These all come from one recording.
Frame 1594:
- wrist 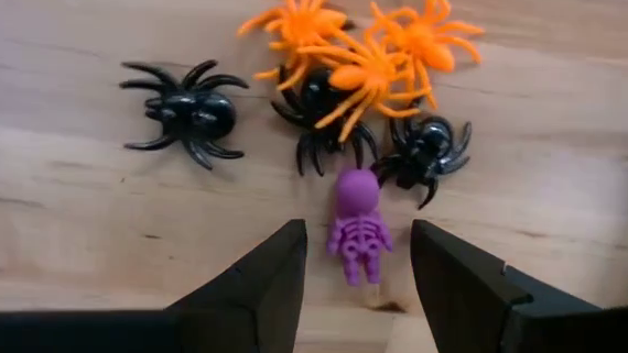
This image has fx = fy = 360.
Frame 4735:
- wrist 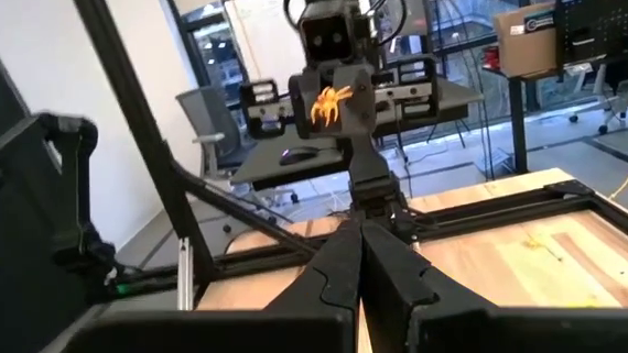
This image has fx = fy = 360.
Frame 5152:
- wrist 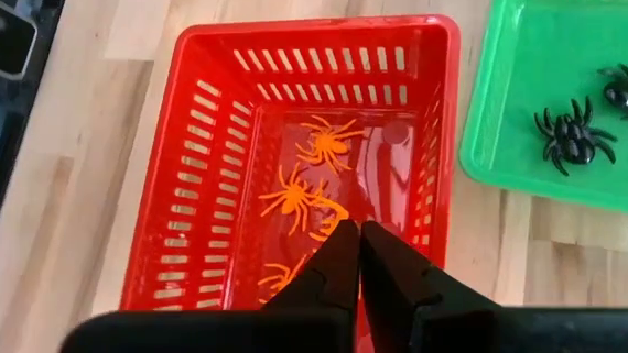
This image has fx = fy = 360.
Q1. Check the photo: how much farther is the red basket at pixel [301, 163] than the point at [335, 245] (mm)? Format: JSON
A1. {"value_mm": 99}

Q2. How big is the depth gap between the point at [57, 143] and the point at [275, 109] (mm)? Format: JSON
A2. {"value_mm": 48}

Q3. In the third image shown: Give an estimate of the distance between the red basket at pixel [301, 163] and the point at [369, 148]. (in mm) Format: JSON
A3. {"value_mm": 35}

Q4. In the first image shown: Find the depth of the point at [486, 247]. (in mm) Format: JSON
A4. {"value_mm": 109}

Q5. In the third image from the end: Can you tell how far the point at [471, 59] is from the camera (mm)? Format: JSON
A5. {"value_mm": 93}

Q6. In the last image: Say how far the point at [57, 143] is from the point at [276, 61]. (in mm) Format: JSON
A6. {"value_mm": 176}

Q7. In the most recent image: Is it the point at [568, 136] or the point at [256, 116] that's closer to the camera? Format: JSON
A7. {"value": "point at [568, 136]"}

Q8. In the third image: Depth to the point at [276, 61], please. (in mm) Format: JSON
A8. {"value_mm": 160}

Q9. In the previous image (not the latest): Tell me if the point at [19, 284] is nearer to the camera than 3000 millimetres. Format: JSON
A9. {"value": true}

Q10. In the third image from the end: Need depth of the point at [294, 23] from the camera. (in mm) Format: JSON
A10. {"value_mm": 86}

